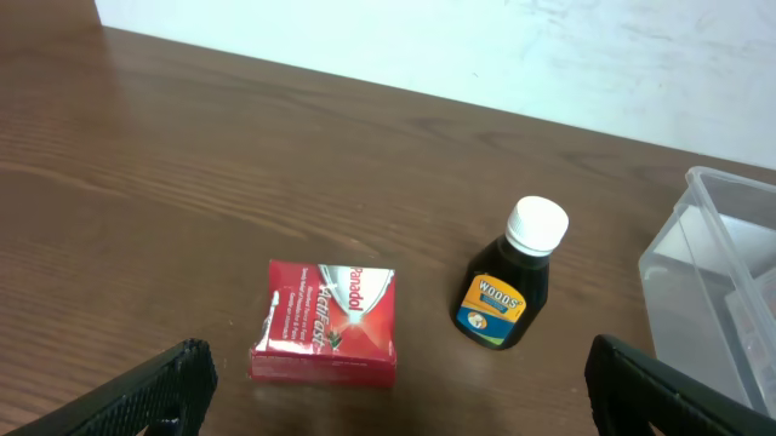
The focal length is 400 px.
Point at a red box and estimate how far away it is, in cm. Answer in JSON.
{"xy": [327, 321], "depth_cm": 23.8}
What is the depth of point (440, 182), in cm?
42.5
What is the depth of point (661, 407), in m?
0.07
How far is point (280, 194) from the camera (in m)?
0.37
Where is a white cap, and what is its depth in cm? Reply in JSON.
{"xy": [537, 225], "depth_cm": 21.4}
